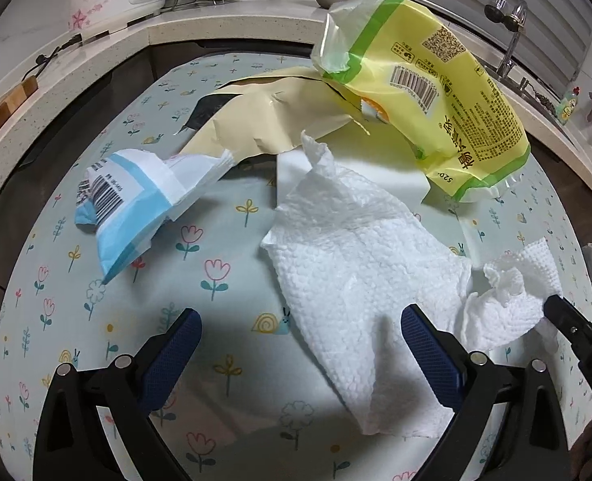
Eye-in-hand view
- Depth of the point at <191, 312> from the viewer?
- 0.100 m, roughly.
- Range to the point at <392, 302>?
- Depth: 0.123 m.
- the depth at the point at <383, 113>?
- Depth: 0.110 m.
